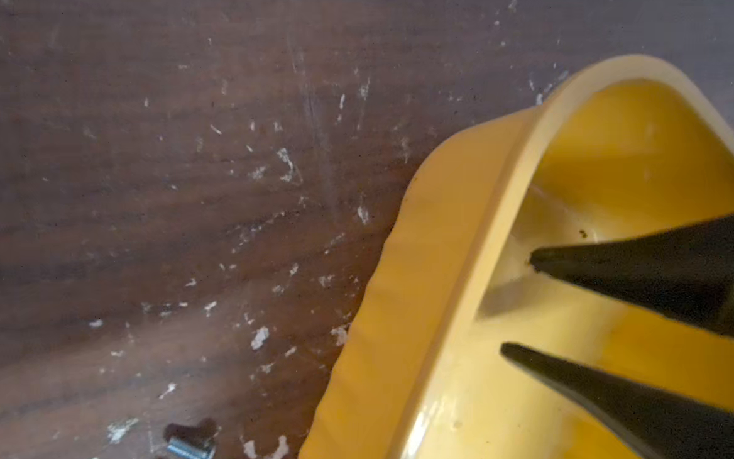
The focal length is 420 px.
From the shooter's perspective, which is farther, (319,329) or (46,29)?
(319,329)

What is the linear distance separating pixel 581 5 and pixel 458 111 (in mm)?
79

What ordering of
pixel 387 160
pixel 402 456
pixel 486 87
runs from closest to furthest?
pixel 402 456, pixel 387 160, pixel 486 87

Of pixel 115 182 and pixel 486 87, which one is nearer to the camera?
pixel 115 182

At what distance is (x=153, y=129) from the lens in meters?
0.12

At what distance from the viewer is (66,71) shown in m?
0.11

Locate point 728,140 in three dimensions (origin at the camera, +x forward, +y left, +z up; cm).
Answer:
(14.4, -10.9, 2.4)

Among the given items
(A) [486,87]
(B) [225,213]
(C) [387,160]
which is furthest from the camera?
(A) [486,87]

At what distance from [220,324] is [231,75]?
7.4cm

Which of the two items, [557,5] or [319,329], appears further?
[557,5]

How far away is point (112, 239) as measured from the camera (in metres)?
0.12

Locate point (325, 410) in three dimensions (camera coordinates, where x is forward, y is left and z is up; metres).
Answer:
(0.136, 0.014, -0.057)

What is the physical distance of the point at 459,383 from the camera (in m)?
0.19

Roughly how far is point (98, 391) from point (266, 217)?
73 millimetres

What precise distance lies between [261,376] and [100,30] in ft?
0.36

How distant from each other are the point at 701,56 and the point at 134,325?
29.8cm

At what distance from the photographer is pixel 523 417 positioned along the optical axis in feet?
0.68

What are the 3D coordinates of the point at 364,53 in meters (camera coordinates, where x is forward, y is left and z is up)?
(0.154, 0.002, 0.056)

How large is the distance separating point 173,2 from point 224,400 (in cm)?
11.7

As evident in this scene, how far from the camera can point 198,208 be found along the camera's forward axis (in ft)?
0.42

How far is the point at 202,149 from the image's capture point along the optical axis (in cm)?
12.9

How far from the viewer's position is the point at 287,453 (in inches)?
5.91

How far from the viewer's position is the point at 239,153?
0.443 ft
